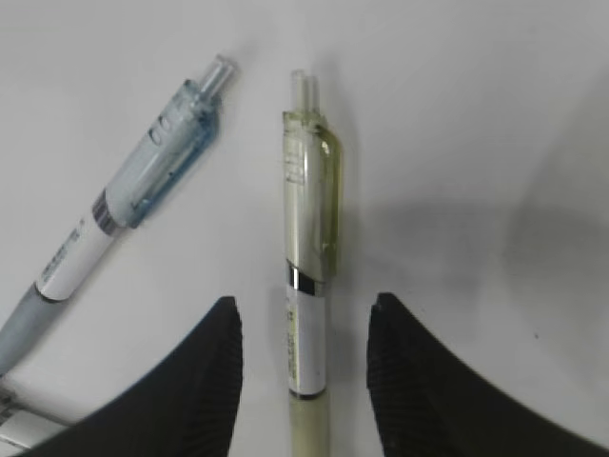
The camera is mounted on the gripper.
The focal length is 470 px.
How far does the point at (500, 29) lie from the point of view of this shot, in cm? Roughly 12.0 cm from the viewpoint.
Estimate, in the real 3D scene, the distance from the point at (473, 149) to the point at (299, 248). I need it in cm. Around 5.5 cm, point to point.
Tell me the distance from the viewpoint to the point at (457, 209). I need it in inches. It's about 5.2 in away.
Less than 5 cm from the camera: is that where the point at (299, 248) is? nope
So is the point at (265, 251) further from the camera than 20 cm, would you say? nope
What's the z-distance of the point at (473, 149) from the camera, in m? Roughly 0.127 m from the viewpoint.
